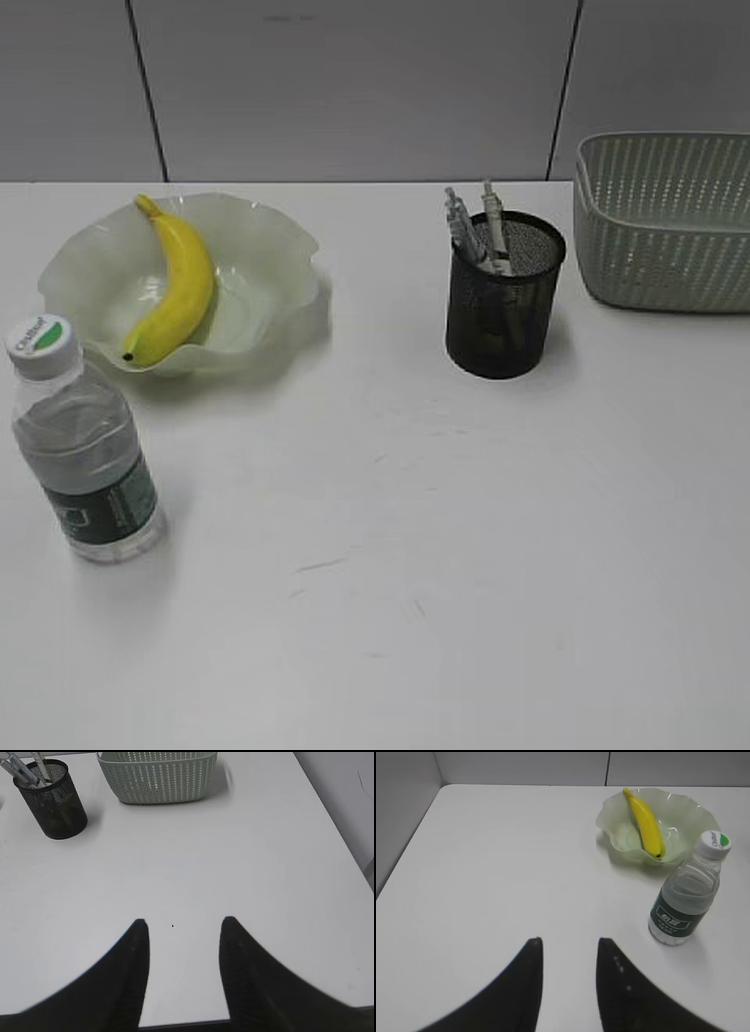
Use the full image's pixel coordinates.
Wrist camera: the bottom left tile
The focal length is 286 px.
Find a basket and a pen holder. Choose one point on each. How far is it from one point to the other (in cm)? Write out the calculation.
Basket: pixel (157, 778), depth ≈ 47.3 cm
Pen holder: pixel (52, 802), depth ≈ 42.9 cm
Difference across the image ≈ 15.9 cm
Depth difference = 47.3 - 42.9 = 4.4 cm
Distance = √(difference across the image² + depth difference²) = √(15.9² + 4.4²) = 16.5 cm
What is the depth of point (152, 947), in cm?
34.9
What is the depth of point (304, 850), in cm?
43.4
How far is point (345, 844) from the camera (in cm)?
43.7
